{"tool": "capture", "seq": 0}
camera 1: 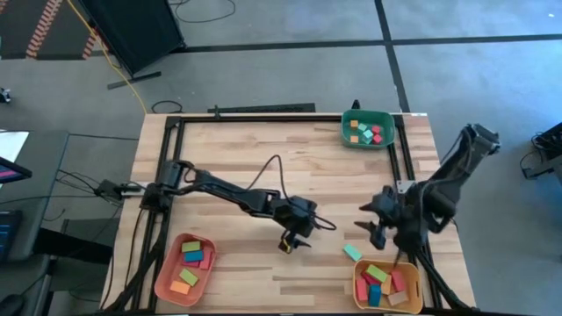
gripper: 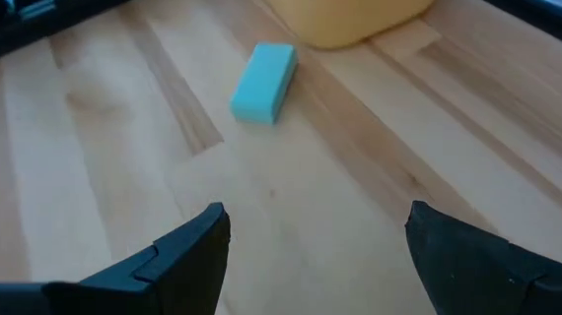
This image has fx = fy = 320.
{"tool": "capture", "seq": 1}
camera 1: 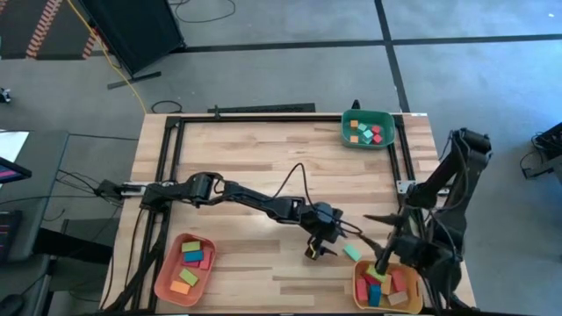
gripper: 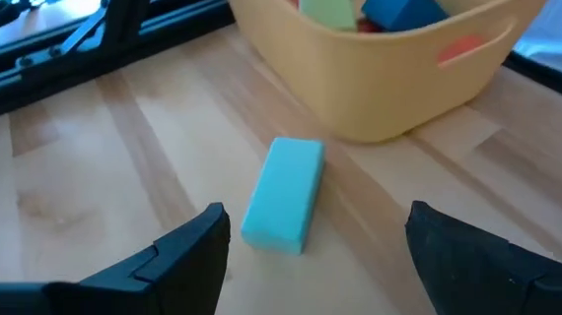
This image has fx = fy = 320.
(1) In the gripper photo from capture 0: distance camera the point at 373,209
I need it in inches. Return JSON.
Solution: {"result_in": 6.8}
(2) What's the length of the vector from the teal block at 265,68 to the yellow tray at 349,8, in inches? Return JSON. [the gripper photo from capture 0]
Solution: {"result_in": 2.7}
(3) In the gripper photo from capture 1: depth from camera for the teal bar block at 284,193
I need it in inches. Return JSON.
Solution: {"result_in": 6.1}
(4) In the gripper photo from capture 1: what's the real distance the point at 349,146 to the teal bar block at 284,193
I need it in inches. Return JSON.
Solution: {"result_in": 2.3}
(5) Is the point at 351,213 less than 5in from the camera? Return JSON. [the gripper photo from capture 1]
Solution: {"result": false}
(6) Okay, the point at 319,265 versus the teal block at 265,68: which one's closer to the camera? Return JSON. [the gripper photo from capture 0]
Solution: {"result": "point at 319,265"}
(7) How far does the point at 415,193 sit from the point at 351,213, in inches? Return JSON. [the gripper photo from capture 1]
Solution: {"result_in": 1.4}
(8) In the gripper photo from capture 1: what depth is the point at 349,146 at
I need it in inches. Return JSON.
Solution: {"result_in": 7.5}
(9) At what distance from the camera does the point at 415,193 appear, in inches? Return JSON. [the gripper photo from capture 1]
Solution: {"result_in": 6.5}
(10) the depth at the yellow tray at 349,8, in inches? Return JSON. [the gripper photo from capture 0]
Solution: {"result_in": 8.3}
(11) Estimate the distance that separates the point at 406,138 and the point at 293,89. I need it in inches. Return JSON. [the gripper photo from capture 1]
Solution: {"result_in": 3.2}
